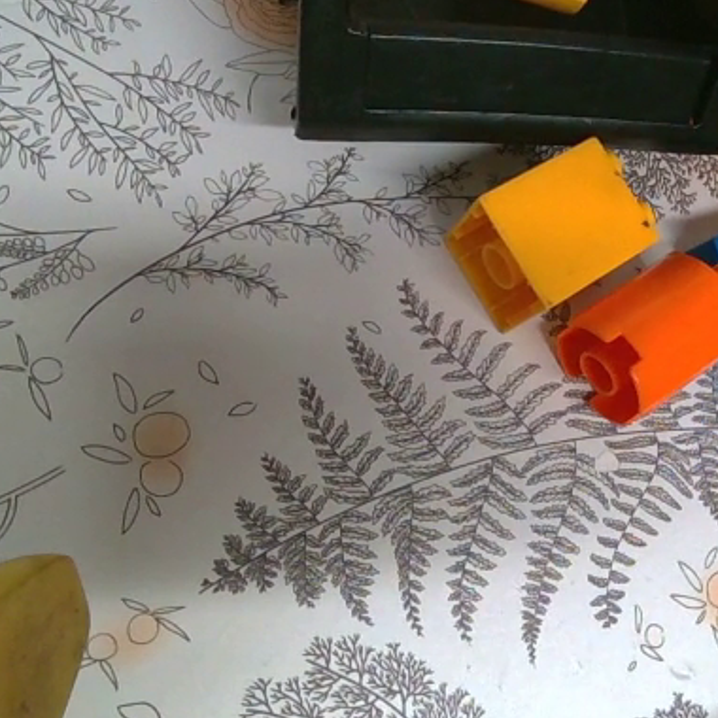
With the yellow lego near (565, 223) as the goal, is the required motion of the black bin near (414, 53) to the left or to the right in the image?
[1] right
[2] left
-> 1
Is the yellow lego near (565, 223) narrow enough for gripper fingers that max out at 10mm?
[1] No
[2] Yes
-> 1
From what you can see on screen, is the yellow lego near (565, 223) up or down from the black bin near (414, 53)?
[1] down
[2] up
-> 1
